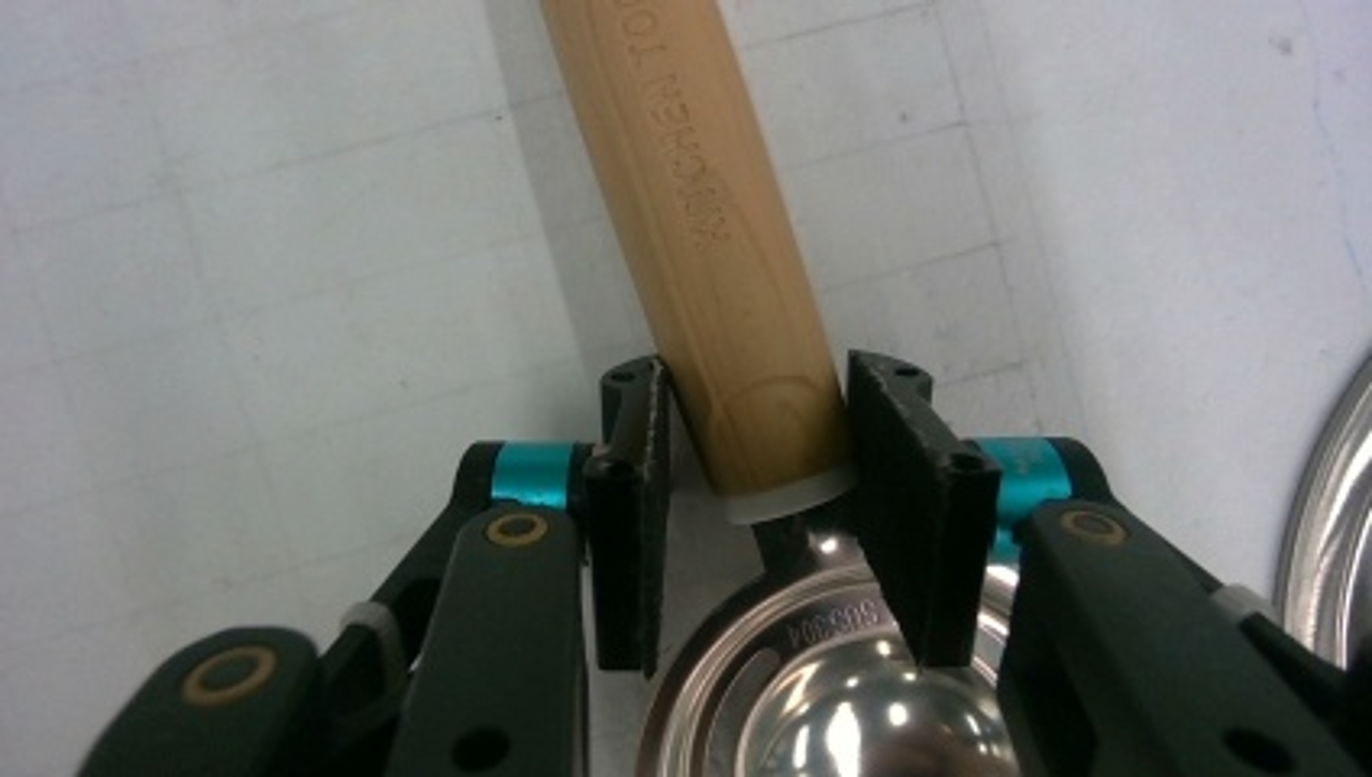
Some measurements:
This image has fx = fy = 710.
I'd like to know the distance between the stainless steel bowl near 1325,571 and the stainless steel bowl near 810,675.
8.6 centimetres
